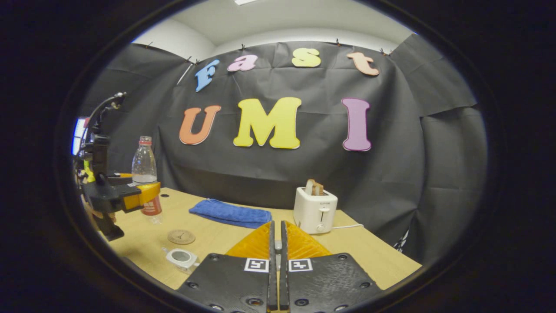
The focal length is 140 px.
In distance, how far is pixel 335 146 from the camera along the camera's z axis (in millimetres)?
605

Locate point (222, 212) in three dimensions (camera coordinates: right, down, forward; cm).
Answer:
(-24.1, 25.6, 51.4)

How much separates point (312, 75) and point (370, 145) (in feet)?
1.869

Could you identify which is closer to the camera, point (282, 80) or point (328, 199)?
point (328, 199)

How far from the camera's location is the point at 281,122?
0.690 metres

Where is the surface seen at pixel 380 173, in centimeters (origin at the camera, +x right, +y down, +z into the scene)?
(49.1, 8.1, 54.1)

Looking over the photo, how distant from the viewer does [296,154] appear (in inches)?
25.87

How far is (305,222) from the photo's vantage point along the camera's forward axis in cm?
42.8

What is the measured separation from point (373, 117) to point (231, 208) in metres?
0.845

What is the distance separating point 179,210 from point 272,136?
0.622 metres

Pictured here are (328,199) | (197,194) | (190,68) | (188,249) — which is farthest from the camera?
(190,68)

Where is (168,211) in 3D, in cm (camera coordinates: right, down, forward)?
(-49.4, 26.7, 43.1)

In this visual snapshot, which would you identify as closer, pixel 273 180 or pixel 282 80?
pixel 273 180

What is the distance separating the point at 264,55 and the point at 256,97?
0.492m

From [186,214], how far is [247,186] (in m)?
0.351

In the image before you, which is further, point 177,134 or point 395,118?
point 177,134

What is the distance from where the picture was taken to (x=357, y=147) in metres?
0.564

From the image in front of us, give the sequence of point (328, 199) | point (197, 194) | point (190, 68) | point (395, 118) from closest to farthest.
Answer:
point (328, 199), point (395, 118), point (197, 194), point (190, 68)

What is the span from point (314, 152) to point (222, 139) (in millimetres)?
502

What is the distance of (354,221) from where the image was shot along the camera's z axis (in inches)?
19.57

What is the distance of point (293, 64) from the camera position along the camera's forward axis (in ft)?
2.395

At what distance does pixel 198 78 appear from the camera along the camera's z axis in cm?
88.6

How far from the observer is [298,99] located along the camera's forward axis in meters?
0.686
